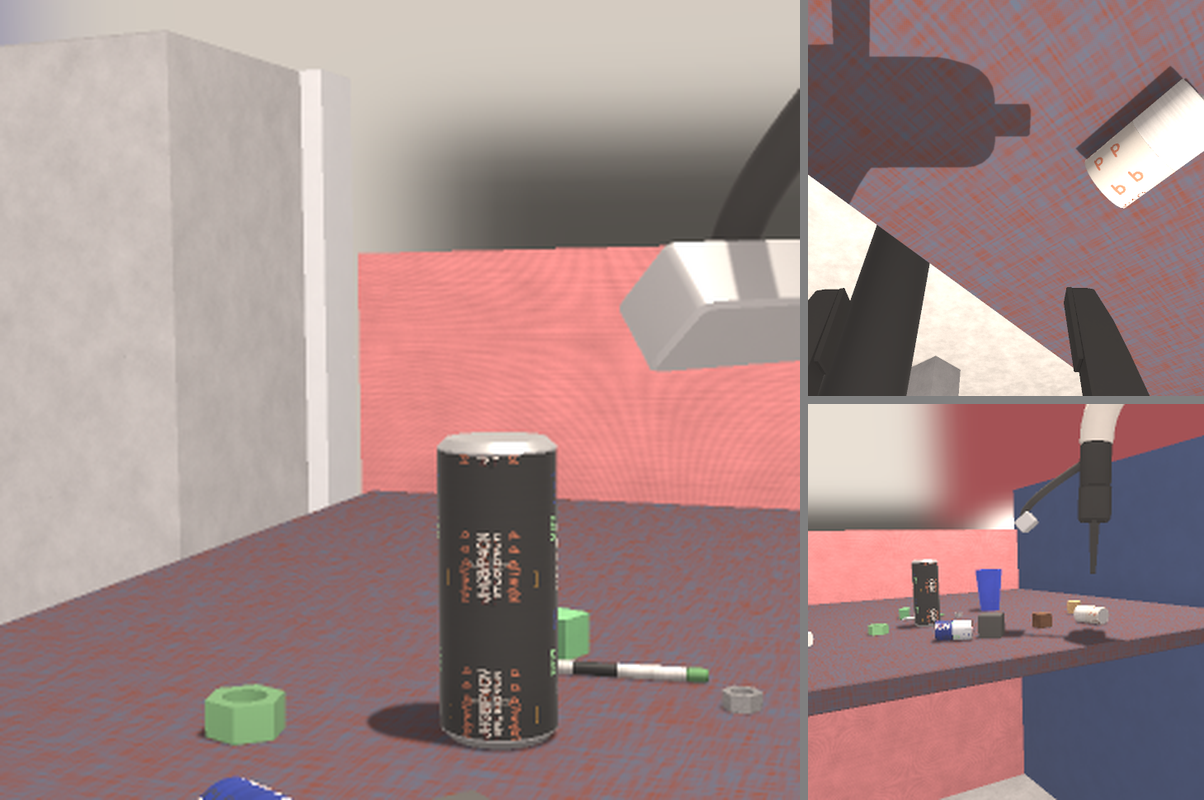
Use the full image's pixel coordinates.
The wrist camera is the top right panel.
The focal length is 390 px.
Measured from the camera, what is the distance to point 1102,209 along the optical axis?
24.3 cm

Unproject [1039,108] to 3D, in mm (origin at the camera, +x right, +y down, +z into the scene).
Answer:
(17, -46, 199)

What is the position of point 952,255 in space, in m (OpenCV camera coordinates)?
(-0.037, 0.039, 0.267)

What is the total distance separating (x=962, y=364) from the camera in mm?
1870

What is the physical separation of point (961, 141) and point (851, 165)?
6.5cm

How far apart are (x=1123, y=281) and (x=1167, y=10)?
0.186 metres

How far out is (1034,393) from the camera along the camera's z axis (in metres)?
2.072

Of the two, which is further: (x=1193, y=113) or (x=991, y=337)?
(x=991, y=337)

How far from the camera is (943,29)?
174 mm

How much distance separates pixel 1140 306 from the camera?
0.307 meters

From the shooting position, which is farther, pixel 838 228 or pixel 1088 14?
pixel 838 228

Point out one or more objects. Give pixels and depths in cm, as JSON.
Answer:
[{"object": "battery", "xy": [1155, 144], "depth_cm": 18.0}]

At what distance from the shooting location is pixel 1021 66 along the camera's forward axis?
186mm

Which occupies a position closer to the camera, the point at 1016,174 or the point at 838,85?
the point at 838,85

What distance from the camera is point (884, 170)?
222 millimetres

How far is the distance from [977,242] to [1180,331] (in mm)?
200

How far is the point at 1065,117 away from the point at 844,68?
0.111 meters

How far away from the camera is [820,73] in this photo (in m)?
0.186
